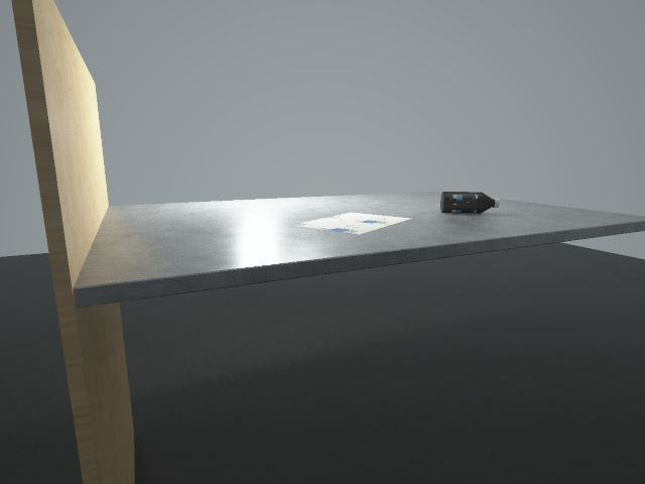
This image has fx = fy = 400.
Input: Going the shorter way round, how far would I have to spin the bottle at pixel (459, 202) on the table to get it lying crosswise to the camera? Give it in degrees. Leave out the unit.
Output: 9
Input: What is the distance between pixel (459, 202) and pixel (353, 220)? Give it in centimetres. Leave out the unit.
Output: 36
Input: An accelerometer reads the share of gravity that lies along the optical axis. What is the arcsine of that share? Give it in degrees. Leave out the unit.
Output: 12
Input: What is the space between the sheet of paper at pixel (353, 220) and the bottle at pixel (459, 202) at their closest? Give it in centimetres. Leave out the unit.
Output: 15
